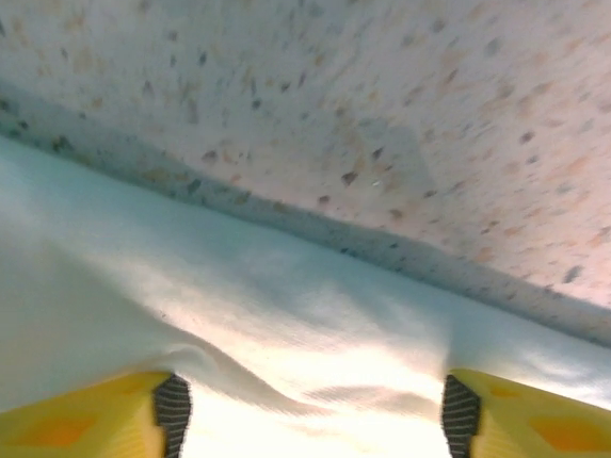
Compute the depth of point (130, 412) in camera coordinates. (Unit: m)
About 0.070 meters
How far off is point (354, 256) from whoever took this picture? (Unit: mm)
About 92 millimeters
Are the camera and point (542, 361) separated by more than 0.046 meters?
Yep
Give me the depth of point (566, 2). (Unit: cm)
About 7.1 centimeters
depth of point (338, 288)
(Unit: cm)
About 9.2 centimeters
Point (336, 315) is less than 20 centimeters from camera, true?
Yep
